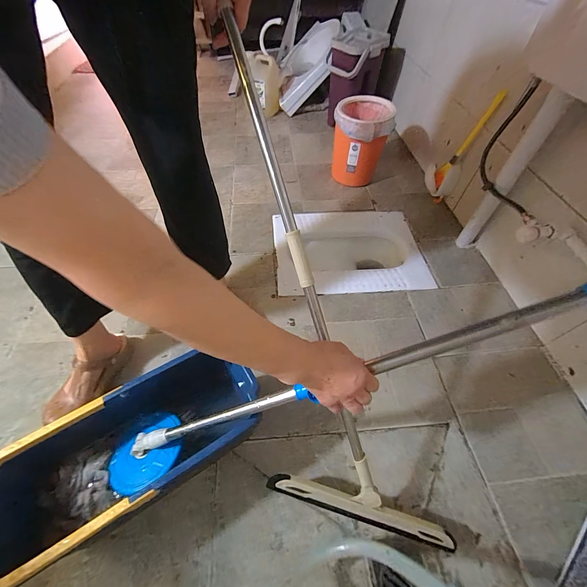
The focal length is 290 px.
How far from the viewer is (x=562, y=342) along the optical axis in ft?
2.618

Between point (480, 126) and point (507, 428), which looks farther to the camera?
point (480, 126)

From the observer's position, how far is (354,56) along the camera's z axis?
4.177ft

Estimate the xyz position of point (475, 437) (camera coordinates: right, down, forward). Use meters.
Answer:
(0.429, 0.340, 0.699)

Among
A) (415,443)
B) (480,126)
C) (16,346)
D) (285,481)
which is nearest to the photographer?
(285,481)

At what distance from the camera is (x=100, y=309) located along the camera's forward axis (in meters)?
0.640

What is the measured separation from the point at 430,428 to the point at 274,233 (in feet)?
2.546

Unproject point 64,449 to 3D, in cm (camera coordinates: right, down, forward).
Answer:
(-46.6, 31.7, 56.9)

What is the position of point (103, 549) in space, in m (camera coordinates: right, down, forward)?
(-0.374, 0.501, 0.556)

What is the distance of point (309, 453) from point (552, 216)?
2.871 ft

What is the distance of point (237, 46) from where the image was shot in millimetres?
381

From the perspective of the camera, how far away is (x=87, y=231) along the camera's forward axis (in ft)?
0.627

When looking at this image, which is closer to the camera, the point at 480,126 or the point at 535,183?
the point at 535,183

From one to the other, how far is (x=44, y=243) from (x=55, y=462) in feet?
2.001

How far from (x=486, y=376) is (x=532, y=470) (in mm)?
215

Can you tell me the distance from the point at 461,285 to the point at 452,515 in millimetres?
647

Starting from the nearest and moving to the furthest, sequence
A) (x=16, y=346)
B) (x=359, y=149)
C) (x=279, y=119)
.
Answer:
1. (x=16, y=346)
2. (x=359, y=149)
3. (x=279, y=119)

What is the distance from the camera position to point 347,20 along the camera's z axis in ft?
4.889

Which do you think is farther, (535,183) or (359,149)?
(359,149)

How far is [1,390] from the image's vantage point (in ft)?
2.336

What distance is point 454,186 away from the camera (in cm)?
115.0

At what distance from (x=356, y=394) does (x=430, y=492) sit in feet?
1.433

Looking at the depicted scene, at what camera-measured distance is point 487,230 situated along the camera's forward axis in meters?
0.981
